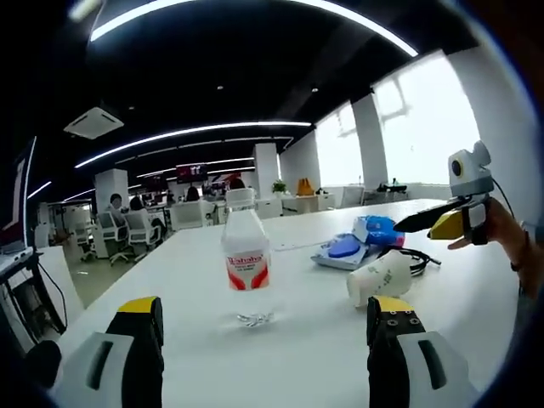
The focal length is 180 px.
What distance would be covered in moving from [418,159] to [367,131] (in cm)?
118.6

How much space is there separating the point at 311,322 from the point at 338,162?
13.792 ft

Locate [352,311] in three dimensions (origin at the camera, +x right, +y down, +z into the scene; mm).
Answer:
(118, 135, 212)

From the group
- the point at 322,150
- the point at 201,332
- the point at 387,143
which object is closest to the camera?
the point at 201,332

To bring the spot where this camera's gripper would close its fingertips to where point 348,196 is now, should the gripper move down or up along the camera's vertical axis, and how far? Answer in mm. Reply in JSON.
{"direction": "up", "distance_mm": 339}

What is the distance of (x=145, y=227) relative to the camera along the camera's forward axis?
2488 millimetres

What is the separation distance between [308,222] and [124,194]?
18.390 ft

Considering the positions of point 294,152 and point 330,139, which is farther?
point 294,152

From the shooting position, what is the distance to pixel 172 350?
155 mm

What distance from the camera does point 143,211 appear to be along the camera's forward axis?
97.61 inches

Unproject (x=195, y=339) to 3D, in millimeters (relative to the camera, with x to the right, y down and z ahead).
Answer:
(-96, 162, 183)

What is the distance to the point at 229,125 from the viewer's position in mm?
3890

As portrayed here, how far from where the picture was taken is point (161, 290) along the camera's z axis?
0.310 meters

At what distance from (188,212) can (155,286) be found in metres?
2.366

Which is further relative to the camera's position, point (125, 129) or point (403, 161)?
point (125, 129)

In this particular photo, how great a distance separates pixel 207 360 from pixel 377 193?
9.030 feet

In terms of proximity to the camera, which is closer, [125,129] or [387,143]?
[387,143]

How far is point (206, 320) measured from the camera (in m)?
0.225

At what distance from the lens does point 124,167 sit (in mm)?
4379

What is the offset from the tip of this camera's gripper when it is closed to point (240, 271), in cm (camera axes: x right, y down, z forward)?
(-2.9, 1.0, 6.7)

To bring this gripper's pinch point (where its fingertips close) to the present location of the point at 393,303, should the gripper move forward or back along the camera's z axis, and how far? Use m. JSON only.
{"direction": "back", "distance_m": 0.048}

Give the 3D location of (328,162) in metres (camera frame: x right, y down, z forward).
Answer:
(1.514, -1.374, 4.295)

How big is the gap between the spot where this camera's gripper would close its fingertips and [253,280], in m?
0.075

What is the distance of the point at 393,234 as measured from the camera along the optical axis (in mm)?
394

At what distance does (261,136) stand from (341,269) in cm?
550.9

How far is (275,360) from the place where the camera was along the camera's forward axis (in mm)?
150

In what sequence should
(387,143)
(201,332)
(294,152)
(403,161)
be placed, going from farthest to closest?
(294,152) > (387,143) > (403,161) > (201,332)
